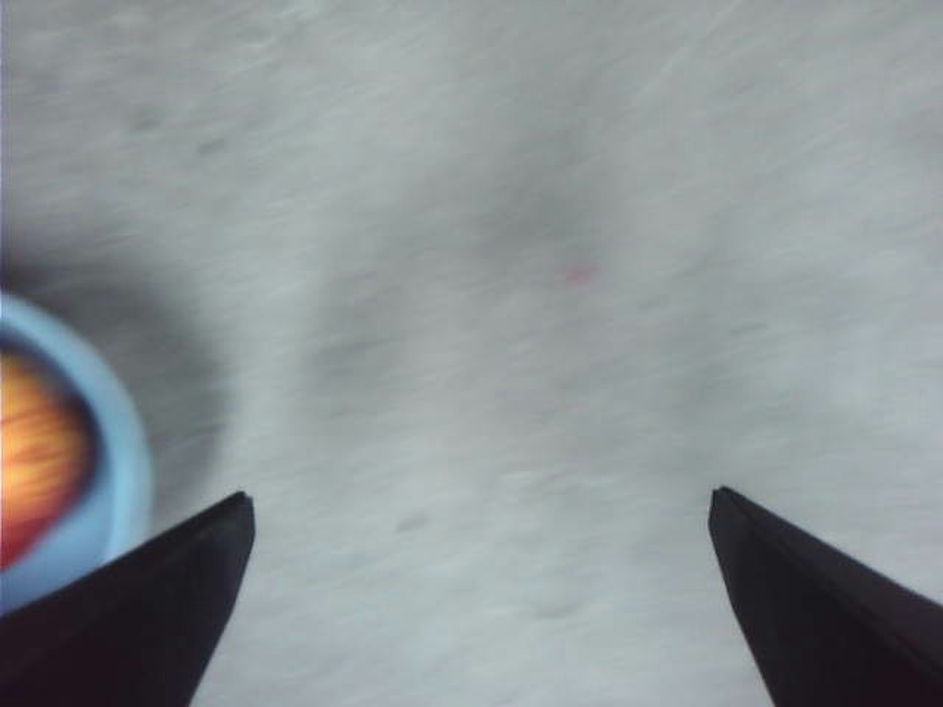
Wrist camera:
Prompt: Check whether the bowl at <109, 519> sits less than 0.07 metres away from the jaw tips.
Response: No.

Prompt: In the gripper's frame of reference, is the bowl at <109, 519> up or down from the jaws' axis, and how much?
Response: 0.057 metres down.

